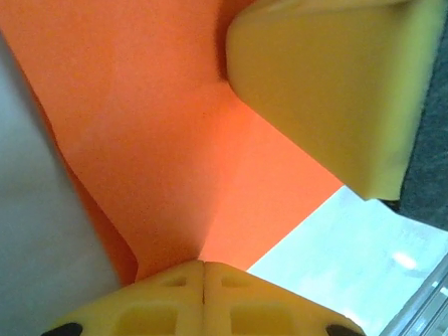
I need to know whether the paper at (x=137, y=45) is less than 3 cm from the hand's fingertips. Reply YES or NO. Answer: NO
